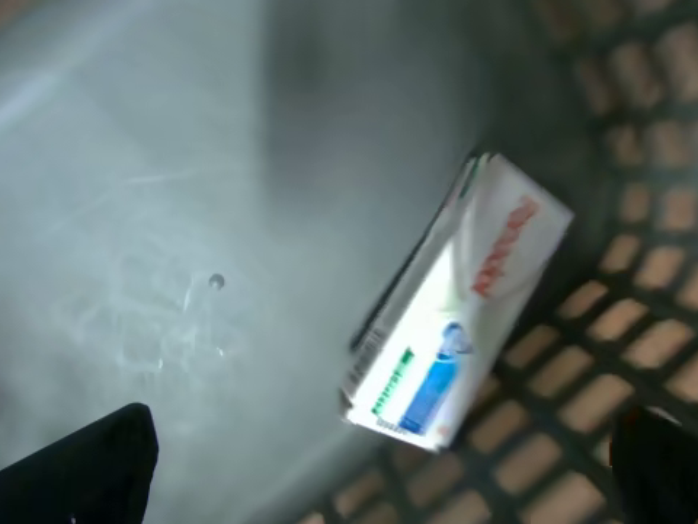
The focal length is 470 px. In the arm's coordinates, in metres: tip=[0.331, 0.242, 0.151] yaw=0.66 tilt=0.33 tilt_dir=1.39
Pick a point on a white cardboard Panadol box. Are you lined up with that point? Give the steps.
White cardboard Panadol box: pixel (442, 322)
Going straight down, the gripper lands at: (310, 272)
Gap right in the picture ≈ 0.052 m
Gap up in the picture ≈ -0.016 m
Picture right, in the arm's axes = (cos(yaw), sin(yaw)) = (cos(0.66), sin(0.66)) = (0.790, 0.613)
Picture up, in the arm's axes = (-sin(yaw), cos(yaw)) = (-0.613, 0.790)
Move = gap right * picture right + gap up * picture up = 0.052 * (0.790, 0.613) + (-0.016) * (-0.613, 0.790) = (0.051, 0.019) m
New position = tip + move = (0.331, 0.242) + (0.051, 0.019) = (0.382, 0.261) m
Length of the move = sqrt(0.051^2 + 0.019^2) = 0.054 m
Lined up (within 0.02 m)? 0.054 >= 0.02, so no
